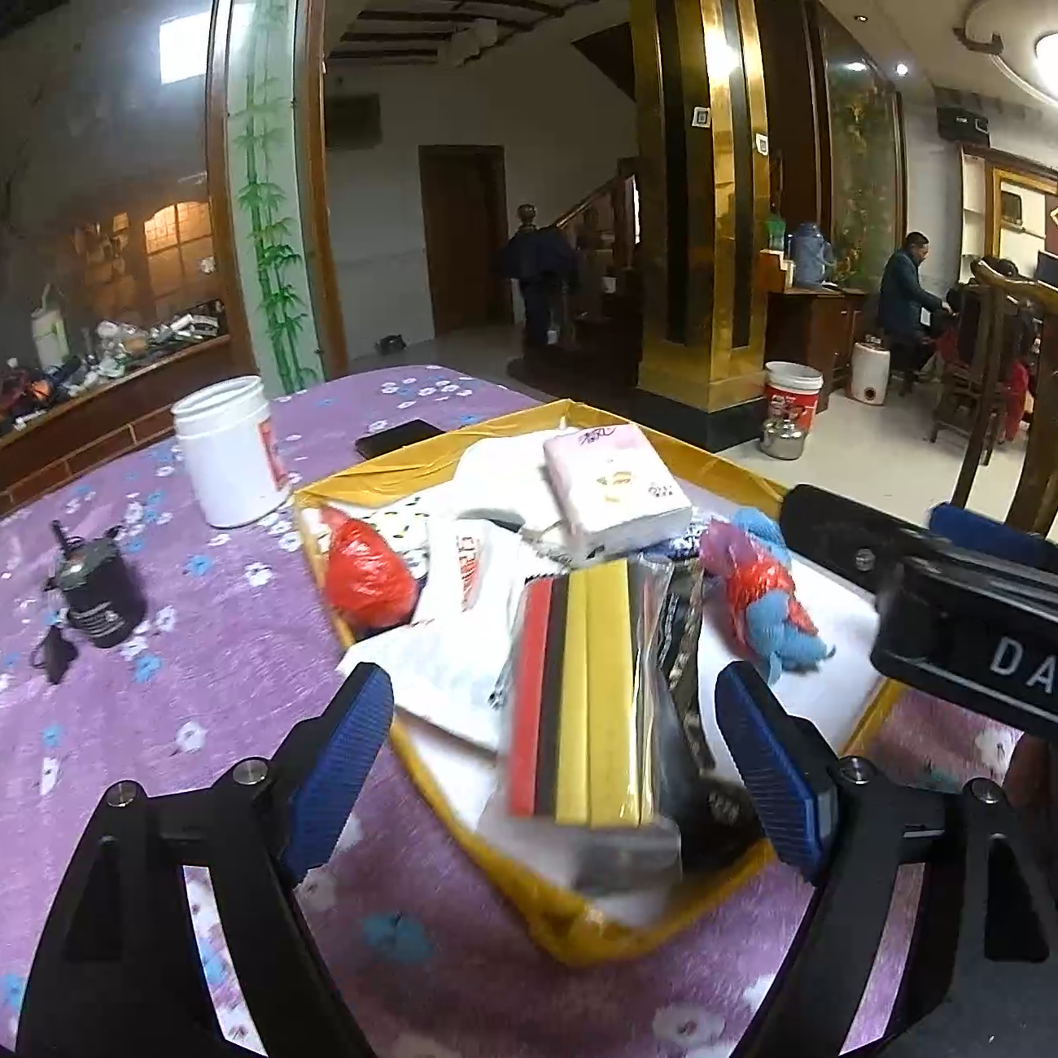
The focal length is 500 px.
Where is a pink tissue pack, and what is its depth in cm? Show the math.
Location: (620, 501)
Opposite edges: (560, 506), (666, 467)
Size in pixels = √((666 - 560)² + (506 - 467)²) = 113 px
Physical size ≈ 5.8 cm
Distance = focal length · physical size / size in pixels = 500 · 5.8 / 113 = 25.7 cm
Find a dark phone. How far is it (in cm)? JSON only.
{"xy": [395, 435], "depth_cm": 48.7}
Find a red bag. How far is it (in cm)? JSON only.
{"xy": [372, 589], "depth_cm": 19.0}
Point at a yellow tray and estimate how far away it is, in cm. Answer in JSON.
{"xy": [561, 920], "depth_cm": 10.0}
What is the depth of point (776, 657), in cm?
20.2
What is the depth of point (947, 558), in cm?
8.1
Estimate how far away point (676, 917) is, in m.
0.10
